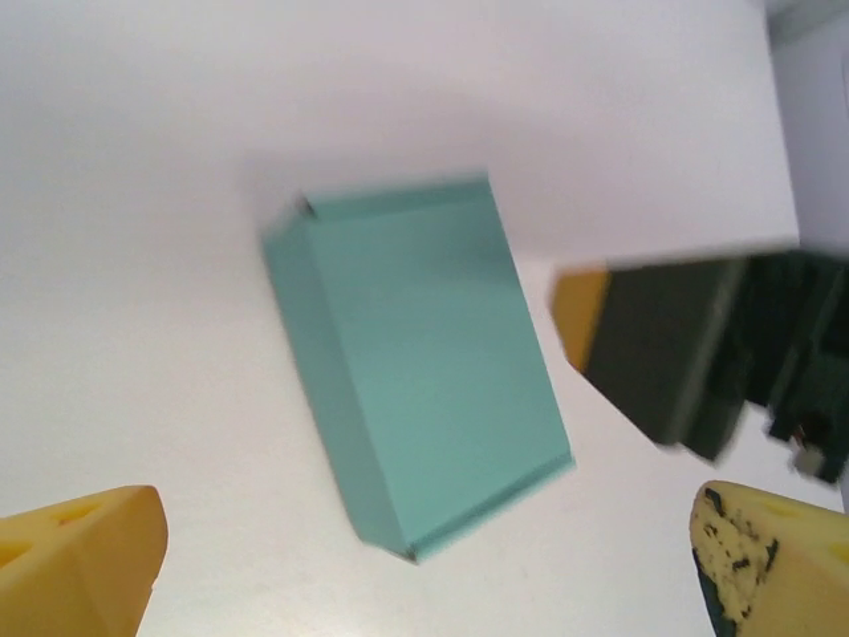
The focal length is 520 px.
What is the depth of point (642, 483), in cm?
35.3
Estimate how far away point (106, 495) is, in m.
0.087
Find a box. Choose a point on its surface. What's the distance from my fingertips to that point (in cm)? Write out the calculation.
Where the fingertips would meet: pixel (430, 511), depth ≈ 9.3 cm
Box: pixel (418, 365), depth ≈ 21.2 cm
Forward = object depth - fingertip depth = 21.2 - 9.3 = 11.9 cm
Right of the fingertips ≈ -0.2 cm
Down from the fingertips ≈ -1.5 cm
Distance = √(forward² + right² + down²) = √(11.9² + (-0.2)² + (-1.5)²) = 12.0 cm
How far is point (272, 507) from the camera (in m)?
0.219
